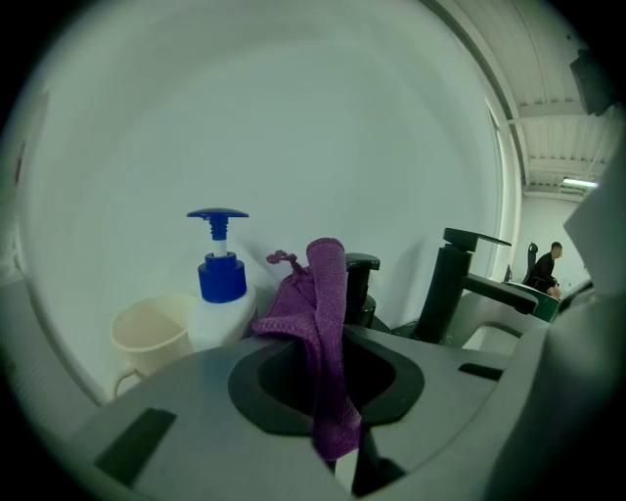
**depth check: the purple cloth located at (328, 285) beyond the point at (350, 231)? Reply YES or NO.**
NO.

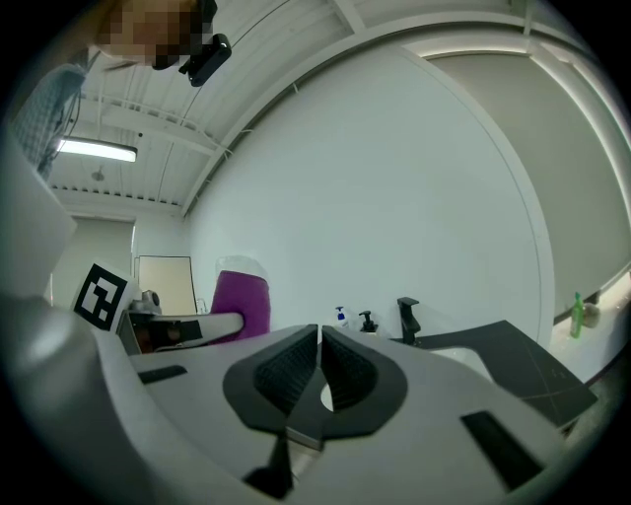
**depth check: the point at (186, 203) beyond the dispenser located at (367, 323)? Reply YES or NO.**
YES.

